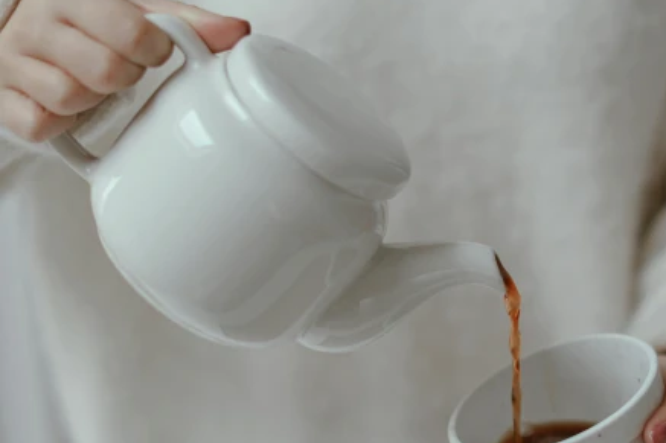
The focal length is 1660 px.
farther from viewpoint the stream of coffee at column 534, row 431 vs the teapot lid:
The stream of coffee.
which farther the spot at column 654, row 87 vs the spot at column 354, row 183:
The spot at column 654, row 87.
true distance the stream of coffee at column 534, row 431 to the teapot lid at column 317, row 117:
217 mm.
